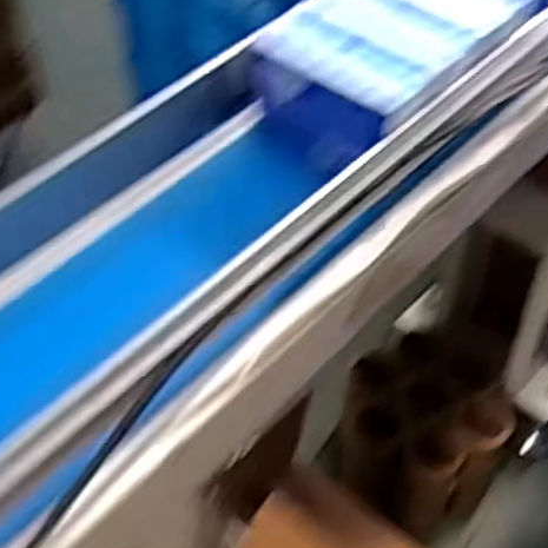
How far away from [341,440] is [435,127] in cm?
86.5

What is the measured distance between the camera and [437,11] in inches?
28.73

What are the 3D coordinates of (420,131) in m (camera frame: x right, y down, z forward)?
(0.114, -0.110, 0.672)

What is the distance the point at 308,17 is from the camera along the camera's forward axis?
2.415ft

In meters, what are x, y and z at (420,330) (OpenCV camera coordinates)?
(0.260, 0.100, 1.517)

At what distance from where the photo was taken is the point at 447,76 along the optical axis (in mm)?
676

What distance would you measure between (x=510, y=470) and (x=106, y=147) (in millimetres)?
1145

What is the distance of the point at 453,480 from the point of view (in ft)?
4.37

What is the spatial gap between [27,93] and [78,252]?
136.7 centimetres

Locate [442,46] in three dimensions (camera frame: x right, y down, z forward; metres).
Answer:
(0.135, -0.180, 0.694)

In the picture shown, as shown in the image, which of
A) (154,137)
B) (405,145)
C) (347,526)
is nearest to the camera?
(405,145)

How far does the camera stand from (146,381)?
546mm

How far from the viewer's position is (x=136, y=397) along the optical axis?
1.782 feet

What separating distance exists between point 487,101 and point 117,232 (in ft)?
1.09

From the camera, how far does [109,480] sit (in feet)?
1.79

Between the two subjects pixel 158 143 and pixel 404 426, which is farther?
pixel 404 426

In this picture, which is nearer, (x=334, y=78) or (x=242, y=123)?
(x=334, y=78)

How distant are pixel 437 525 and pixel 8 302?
87.7cm

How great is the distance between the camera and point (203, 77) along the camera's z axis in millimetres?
725

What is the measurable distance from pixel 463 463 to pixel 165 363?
2.984ft

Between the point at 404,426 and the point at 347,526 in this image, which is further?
the point at 404,426

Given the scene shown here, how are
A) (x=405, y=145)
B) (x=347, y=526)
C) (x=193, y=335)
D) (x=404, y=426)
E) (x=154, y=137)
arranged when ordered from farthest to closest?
1. (x=404, y=426)
2. (x=347, y=526)
3. (x=154, y=137)
4. (x=405, y=145)
5. (x=193, y=335)

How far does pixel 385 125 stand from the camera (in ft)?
2.11
